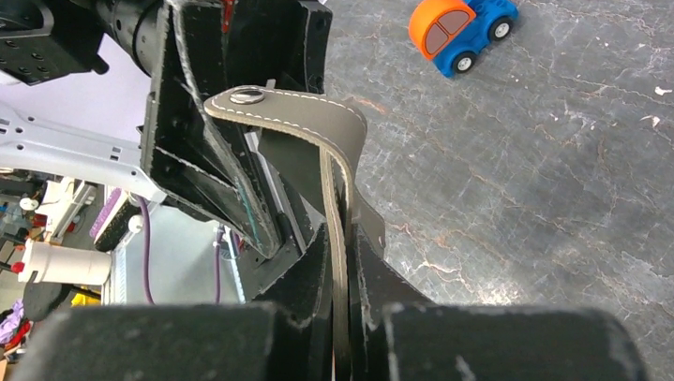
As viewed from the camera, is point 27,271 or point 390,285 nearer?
point 390,285

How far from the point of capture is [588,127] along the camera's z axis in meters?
0.332

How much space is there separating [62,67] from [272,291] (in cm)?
26.5

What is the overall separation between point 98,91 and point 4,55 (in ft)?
1.722

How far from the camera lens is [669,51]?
306mm

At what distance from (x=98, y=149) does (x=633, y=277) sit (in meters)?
0.534

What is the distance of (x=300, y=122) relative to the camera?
0.111 metres

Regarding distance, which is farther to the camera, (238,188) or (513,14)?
(513,14)

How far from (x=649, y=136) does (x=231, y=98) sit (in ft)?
1.061

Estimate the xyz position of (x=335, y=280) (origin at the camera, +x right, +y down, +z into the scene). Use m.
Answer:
(0.000, 0.020, 0.093)

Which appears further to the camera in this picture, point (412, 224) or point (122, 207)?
point (122, 207)

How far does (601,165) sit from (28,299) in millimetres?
2408

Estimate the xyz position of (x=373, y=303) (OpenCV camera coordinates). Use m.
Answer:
(0.007, 0.021, 0.076)

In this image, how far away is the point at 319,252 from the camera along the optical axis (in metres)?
0.111

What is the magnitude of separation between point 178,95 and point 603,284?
12.27 inches

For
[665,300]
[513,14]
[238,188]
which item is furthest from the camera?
[513,14]

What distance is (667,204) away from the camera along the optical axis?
0.919 feet

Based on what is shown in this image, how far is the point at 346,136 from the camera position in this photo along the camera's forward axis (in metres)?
0.114

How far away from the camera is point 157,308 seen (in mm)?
34

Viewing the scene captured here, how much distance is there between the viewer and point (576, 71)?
1.155ft

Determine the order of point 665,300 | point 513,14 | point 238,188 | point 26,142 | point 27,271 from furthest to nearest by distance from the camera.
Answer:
point 27,271 → point 26,142 → point 513,14 → point 665,300 → point 238,188

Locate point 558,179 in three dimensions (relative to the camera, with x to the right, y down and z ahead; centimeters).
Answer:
(18.8, -1.0, 33.7)

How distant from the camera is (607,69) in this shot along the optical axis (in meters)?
0.334
